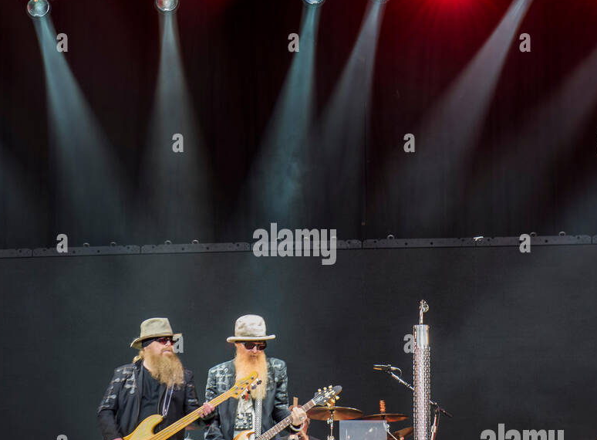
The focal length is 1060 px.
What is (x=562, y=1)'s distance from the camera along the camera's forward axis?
10180 mm

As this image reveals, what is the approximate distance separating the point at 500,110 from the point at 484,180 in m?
0.69

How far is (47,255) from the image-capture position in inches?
398

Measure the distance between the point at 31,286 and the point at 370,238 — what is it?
3.24 meters

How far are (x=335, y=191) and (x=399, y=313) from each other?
131 centimetres

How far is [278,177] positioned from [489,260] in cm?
212

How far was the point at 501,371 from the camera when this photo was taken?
9.44m

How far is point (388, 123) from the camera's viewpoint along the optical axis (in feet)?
33.2

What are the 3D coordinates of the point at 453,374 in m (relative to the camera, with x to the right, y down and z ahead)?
(1.39, 1.38, 9.47)

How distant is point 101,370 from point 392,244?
2941 mm

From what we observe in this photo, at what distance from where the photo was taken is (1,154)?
34.2 feet

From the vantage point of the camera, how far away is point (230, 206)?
10.1 m

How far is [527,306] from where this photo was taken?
9565 mm

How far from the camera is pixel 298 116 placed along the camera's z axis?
1019cm

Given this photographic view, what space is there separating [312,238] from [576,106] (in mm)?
2739

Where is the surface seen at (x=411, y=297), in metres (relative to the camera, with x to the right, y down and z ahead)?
(1.03, 0.71, 9.67)

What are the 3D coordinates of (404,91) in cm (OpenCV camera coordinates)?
(101, -122, 1017)

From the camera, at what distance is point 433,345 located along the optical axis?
378 inches
